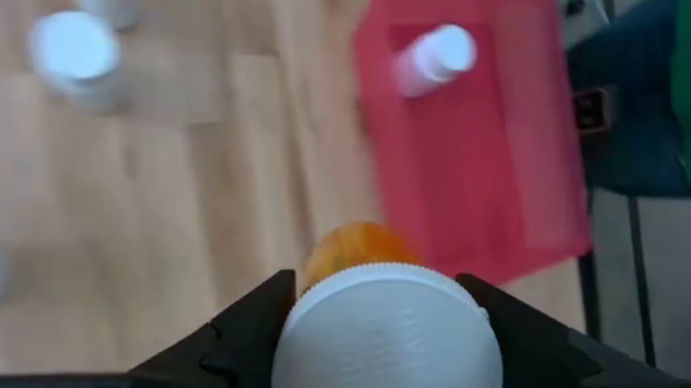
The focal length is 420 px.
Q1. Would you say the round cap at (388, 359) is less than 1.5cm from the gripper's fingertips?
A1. No.

